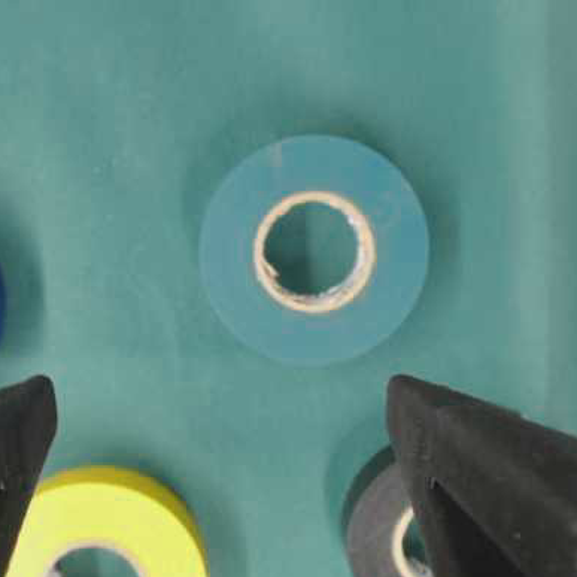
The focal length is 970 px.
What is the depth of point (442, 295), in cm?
31.0
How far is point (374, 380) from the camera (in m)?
0.32
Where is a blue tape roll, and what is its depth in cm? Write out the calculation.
Pixel: (331, 327)
Edges: (313, 136), (313, 364)
Size in the image = 364 − 136 = 228 px
Physical size ≈ 7.0 cm
Depth = focal length × physical size / size in the image = 970 × 7.0 / 228 = 29.8 cm
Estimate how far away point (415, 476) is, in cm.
13.6
